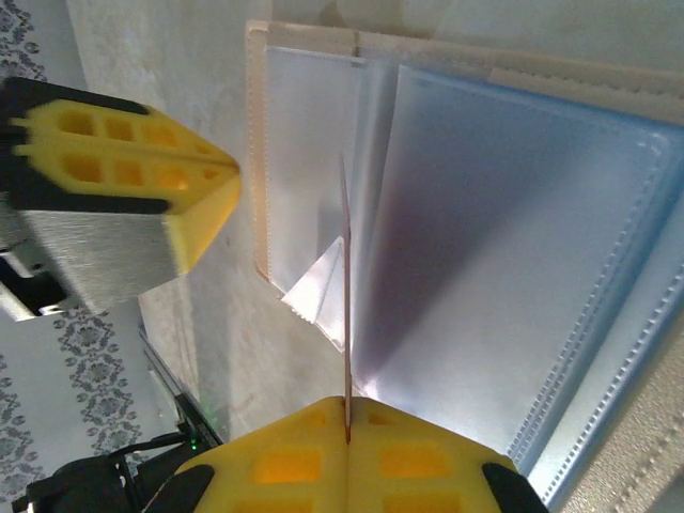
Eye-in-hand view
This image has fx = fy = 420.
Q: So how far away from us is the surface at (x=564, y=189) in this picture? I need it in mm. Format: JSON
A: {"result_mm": 81}
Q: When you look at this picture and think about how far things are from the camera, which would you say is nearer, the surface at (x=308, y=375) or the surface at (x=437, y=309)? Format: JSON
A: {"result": "surface at (x=437, y=309)"}
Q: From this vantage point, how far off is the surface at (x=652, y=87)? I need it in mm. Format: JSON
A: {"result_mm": 66}
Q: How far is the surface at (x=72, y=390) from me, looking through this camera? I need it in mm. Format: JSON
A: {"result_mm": 609}
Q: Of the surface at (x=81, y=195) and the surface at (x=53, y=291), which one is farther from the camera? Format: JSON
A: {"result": "surface at (x=53, y=291)"}
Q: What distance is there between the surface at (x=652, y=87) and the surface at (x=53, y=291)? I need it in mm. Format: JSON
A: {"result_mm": 169}
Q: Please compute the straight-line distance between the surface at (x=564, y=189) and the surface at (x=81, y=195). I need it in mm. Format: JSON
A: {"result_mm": 117}
